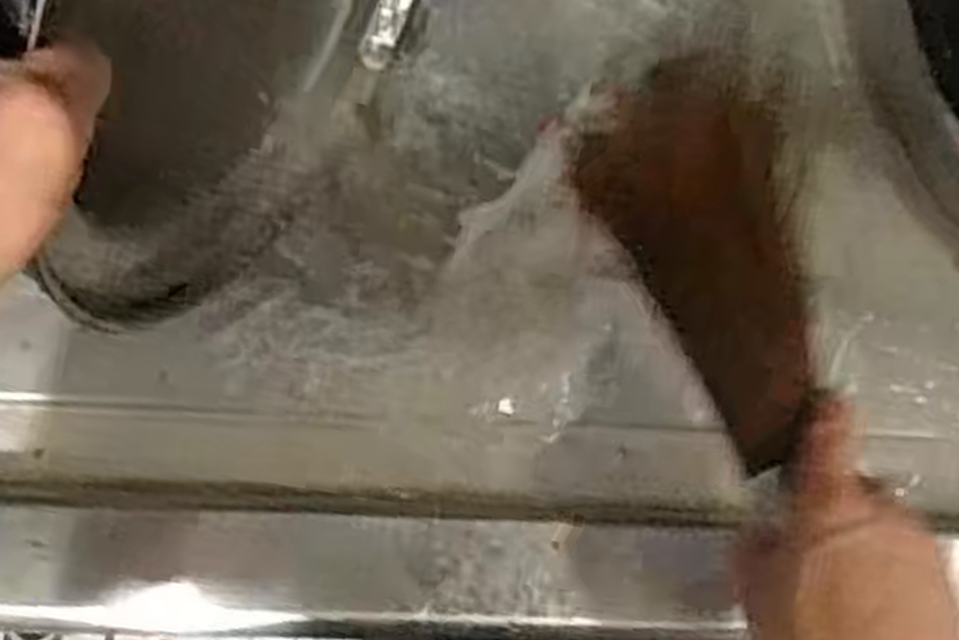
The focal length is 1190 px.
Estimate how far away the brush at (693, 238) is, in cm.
54.8
